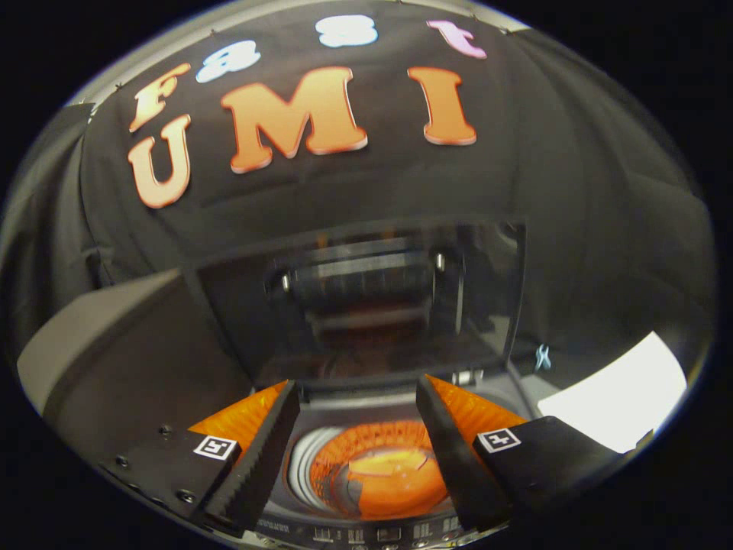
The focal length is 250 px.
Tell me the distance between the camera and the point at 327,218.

63.9 cm

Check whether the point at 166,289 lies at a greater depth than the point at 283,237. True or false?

false

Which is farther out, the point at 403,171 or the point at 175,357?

the point at 403,171

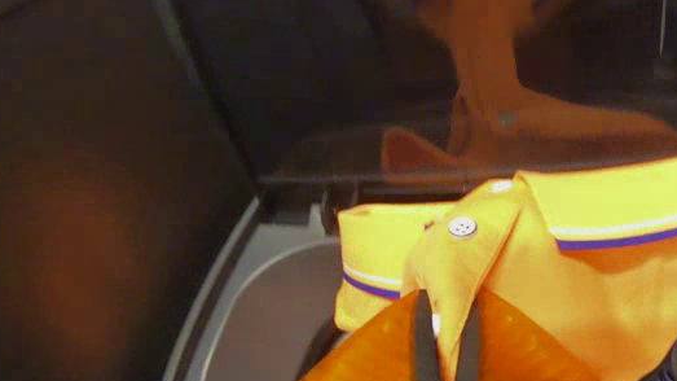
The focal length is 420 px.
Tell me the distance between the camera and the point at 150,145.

27.0 cm

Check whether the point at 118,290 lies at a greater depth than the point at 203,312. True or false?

false

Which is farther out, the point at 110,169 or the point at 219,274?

the point at 219,274

